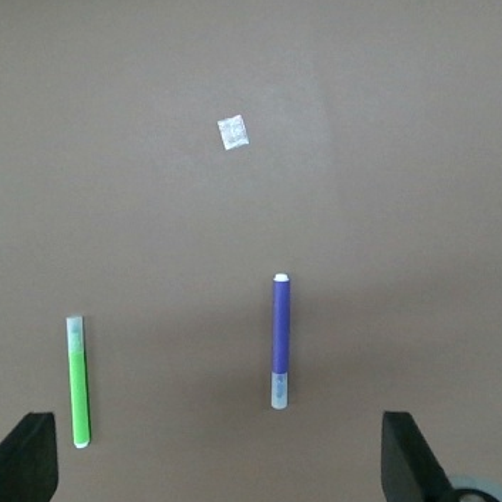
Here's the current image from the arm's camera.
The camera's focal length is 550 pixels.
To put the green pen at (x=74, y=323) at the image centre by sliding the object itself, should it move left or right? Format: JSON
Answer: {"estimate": "right"}
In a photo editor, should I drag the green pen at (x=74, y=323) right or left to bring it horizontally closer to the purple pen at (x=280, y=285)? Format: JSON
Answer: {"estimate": "right"}
